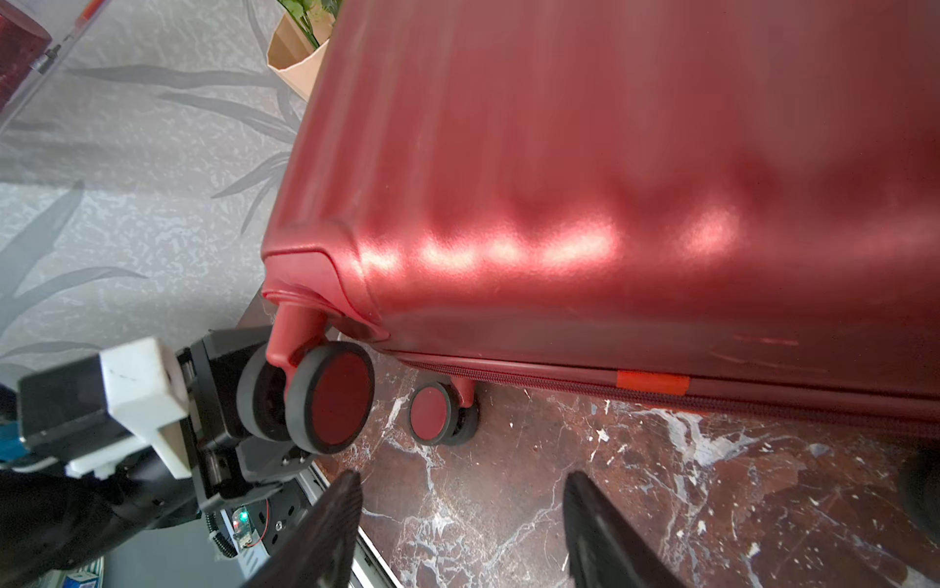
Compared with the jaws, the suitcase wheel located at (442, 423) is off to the left.
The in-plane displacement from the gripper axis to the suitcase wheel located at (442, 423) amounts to 2 centimetres to the left and 15 centimetres down.
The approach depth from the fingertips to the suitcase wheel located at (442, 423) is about 16 centimetres.
